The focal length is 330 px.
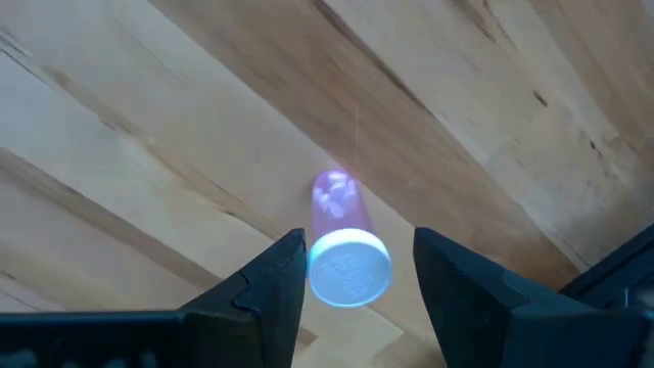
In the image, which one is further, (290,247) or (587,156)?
(587,156)

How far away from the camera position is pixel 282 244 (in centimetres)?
9.0

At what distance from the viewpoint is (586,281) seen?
0.646 ft

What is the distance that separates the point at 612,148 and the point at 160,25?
0.215m

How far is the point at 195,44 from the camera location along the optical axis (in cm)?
12.8

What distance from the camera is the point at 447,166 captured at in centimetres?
16.1

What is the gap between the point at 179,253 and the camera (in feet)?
0.546

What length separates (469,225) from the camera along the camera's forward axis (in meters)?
0.177

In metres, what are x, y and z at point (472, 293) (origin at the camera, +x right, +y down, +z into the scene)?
(0.030, 0.024, 0.071)

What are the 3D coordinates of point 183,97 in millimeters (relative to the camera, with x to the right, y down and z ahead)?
(-62, -36, 136)

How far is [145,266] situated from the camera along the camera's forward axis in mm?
168

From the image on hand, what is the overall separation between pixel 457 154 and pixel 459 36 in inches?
2.08

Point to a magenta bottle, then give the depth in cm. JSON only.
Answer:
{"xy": [344, 243], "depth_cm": 9.7}

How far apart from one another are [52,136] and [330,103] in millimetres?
117

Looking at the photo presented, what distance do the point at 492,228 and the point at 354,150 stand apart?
0.296ft

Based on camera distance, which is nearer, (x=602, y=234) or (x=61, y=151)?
(x=61, y=151)

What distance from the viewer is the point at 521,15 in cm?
13.5

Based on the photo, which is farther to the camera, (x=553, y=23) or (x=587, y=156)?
(x=587, y=156)
